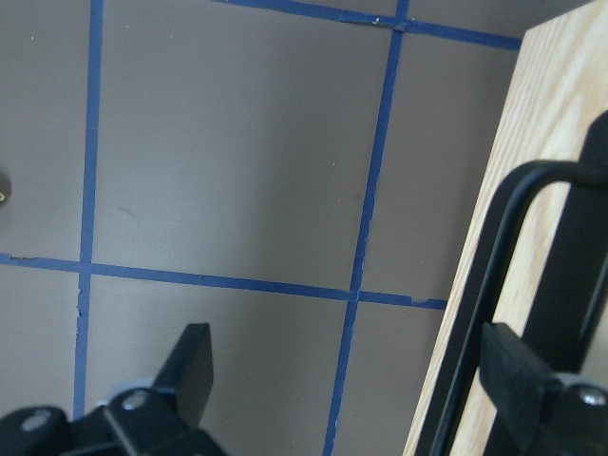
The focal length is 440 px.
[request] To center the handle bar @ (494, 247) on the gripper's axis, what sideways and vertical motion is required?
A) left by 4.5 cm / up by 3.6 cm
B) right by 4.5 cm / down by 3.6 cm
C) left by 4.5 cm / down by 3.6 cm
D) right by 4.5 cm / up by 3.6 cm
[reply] D) right by 4.5 cm / up by 3.6 cm
